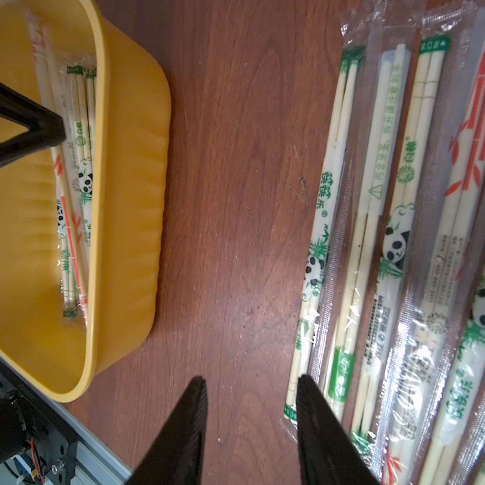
Relative to my fingers, the shallow yellow tray @ [57, 354] is on my left.
Only counting the approach direction, the shallow yellow tray @ [57, 354] is forward of the fingertip plane by 9 cm.
